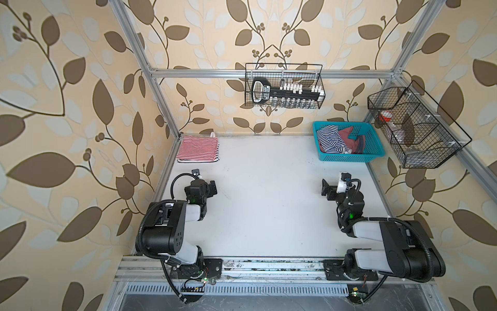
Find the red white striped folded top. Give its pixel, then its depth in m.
(192, 149), 1.120 m
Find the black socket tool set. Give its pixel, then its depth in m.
(286, 95), 0.853 m
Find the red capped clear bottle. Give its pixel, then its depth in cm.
(386, 115), 89.0 cm
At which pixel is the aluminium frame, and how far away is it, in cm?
(482, 172), 55.6 cm
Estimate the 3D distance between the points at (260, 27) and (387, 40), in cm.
56.2
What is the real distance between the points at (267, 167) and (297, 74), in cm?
50.1
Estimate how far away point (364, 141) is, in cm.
114.6
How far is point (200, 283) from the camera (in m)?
0.72
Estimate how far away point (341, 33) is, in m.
0.81
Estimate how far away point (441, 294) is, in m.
0.71
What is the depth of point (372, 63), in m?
0.91
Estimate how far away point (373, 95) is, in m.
0.86
